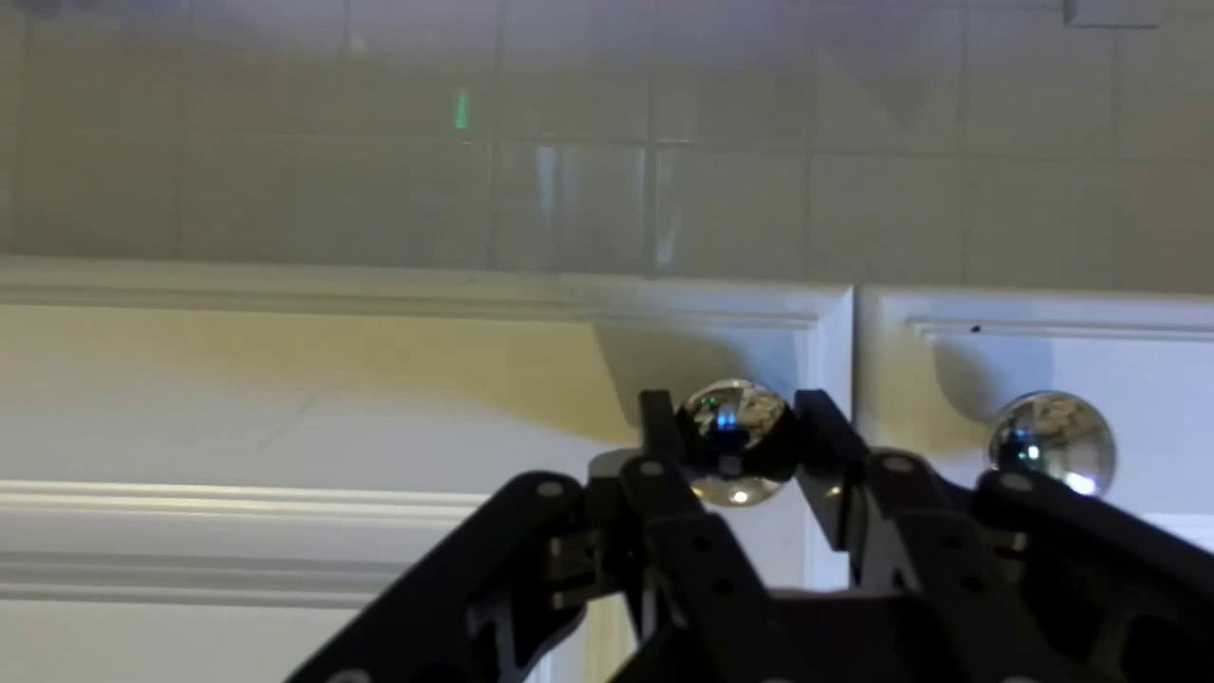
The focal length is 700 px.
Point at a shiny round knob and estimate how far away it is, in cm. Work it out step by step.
Pixel: (1051, 434)
Opposite edges: (994, 420), (1115, 456)
Size in the image = √((1115 - 994)² + (456 - 420)²) = 126 px
True size ≈ 3.2 cm
Depth = focal length × true size / size in the image = 700 × 3.2 / 126 = 17.8 cm
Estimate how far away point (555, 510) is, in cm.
11.1
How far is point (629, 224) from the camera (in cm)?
52.0
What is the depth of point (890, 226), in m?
0.524
